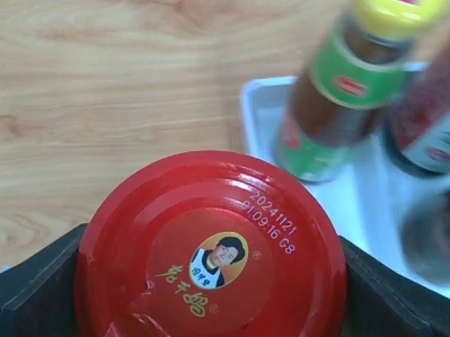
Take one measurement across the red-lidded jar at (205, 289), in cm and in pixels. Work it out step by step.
Actual span: about 6.4 cm
Opposite edges: (76, 289), (345, 289)
Span in pixels = 345 - 76 = 269 px
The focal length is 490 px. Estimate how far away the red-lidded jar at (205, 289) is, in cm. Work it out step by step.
Depth = focal length * actual span / span in pixels = 490 * 6.4 / 269 = 11.7 cm
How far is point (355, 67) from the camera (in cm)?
19.9
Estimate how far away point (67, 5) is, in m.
0.388
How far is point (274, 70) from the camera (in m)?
0.372
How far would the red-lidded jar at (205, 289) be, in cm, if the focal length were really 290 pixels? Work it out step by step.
Depth = focal length * actual span / span in pixels = 290 * 6.4 / 269 = 6.9 cm
